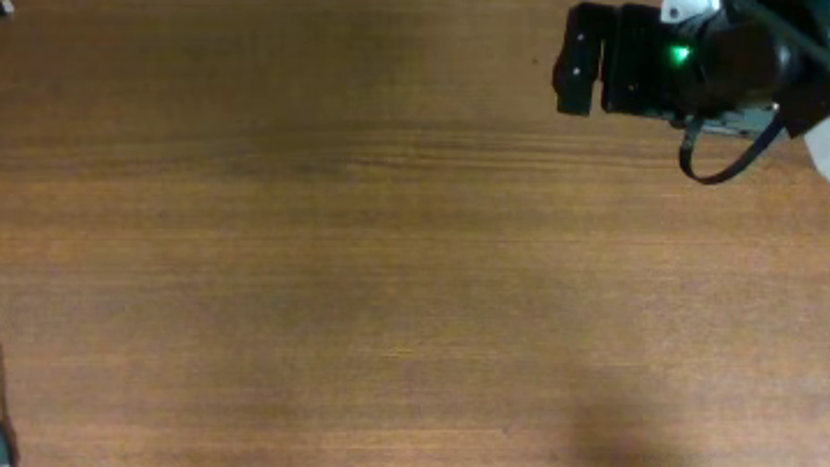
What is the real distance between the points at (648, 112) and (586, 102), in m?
0.039
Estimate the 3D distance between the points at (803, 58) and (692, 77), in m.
0.124
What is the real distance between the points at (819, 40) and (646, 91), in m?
0.180
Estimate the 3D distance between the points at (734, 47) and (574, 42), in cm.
15.2
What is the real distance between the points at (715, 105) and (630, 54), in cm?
6.1
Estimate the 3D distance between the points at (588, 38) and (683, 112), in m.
0.070
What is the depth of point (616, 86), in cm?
61.1
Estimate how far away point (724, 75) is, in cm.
54.1
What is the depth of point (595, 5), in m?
0.634
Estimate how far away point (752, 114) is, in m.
0.626
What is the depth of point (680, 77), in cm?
58.3
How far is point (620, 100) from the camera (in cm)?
61.1
